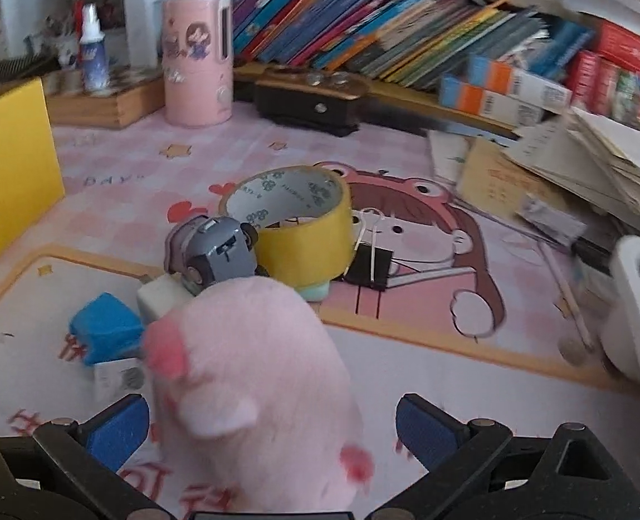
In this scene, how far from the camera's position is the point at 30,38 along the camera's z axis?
650 millimetres

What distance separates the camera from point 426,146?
485 mm

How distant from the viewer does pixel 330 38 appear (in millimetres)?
551

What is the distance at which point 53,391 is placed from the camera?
18.2 cm

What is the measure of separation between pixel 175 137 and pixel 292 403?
1.276 ft

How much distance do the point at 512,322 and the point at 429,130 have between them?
337 mm

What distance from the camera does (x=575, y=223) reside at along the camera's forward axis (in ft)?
1.209

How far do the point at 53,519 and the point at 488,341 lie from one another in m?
0.256

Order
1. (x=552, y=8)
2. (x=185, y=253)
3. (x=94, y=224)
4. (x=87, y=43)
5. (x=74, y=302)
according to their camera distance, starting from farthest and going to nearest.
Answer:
1. (x=552, y=8)
2. (x=87, y=43)
3. (x=94, y=224)
4. (x=74, y=302)
5. (x=185, y=253)

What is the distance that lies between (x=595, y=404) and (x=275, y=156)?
36.0 cm

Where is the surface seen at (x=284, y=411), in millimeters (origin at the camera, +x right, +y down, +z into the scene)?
(-11, 51, 134)

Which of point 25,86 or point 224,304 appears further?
point 25,86

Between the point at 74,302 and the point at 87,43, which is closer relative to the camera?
the point at 74,302

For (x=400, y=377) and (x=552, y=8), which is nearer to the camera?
(x=400, y=377)

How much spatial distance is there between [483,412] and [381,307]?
0.093 m

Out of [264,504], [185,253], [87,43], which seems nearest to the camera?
[264,504]

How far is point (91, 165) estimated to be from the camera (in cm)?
37.9

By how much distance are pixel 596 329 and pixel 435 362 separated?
153 millimetres

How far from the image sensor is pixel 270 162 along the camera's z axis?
40.5 centimetres

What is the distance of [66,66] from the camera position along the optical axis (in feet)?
2.080

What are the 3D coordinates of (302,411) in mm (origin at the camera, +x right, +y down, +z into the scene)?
(-5, 52, 136)

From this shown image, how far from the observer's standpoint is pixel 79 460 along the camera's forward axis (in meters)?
0.063

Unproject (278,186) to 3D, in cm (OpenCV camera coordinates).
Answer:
(-2.9, -5.3, 29.2)
